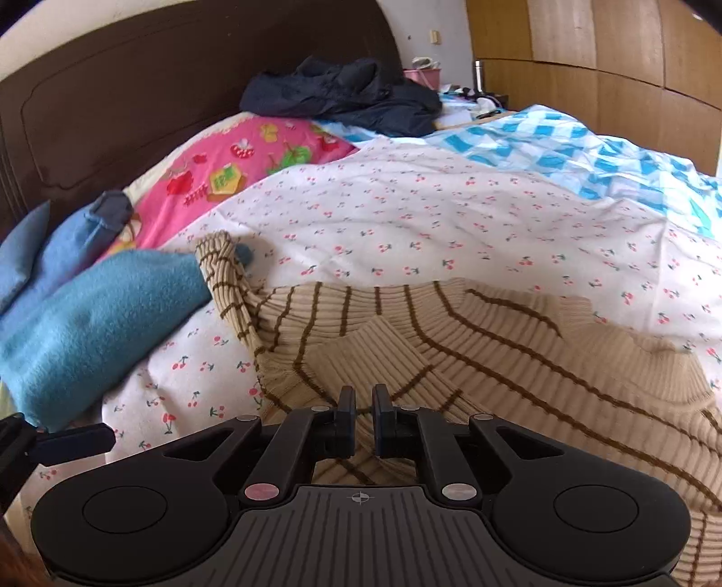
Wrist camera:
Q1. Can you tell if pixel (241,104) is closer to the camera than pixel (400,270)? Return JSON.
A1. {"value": false}

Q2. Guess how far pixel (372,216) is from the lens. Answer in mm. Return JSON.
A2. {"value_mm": 417}

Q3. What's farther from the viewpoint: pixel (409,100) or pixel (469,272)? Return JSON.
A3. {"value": "pixel (409,100)"}

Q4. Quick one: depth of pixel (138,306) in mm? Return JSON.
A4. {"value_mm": 274}

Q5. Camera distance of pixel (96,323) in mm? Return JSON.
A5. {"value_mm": 243}

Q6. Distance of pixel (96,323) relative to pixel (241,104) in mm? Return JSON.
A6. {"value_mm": 671}

